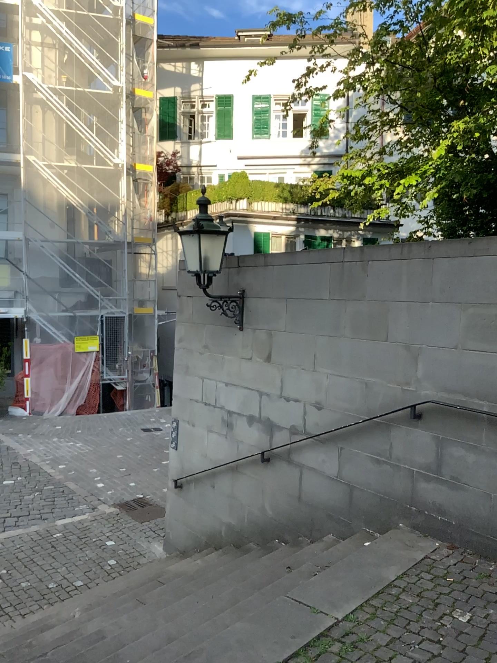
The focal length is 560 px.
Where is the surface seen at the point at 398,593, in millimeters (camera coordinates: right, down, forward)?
(845, 1502, 3105)

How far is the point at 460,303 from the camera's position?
3.64 m

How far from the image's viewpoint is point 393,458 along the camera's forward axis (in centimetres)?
403

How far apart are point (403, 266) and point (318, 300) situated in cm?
88

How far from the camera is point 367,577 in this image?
3.30m

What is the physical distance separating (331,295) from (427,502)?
1.74 metres

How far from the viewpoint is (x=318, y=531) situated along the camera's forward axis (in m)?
4.48

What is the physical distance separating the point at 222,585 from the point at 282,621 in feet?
2.55

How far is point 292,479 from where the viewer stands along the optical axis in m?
4.77

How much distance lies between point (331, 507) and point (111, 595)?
185cm

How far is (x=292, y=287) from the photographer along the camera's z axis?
4902 millimetres

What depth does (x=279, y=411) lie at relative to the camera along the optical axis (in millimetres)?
4996

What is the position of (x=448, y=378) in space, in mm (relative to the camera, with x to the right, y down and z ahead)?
(1340, 360, 3715)

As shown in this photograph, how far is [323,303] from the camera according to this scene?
15.2ft

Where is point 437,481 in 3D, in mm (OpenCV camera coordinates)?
(1278, 1058, 3734)

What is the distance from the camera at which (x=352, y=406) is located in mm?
4383
